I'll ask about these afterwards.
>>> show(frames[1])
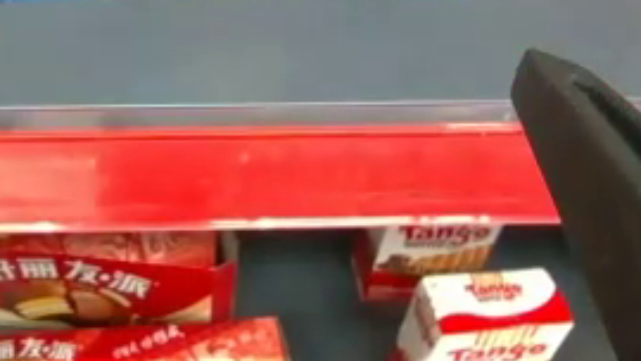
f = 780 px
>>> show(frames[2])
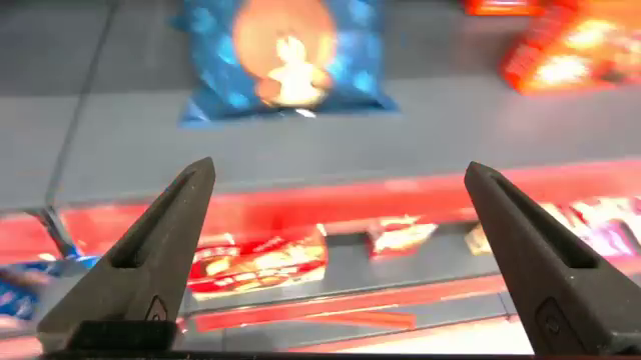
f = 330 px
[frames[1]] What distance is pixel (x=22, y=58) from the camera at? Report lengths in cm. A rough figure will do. 29
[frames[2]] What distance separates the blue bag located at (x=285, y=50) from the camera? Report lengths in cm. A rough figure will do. 29
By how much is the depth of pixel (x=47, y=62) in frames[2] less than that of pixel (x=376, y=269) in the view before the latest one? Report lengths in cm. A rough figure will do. 32
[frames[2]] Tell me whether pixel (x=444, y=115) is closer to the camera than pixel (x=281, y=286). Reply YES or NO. YES
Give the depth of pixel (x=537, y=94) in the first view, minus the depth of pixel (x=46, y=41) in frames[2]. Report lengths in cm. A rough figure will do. -23
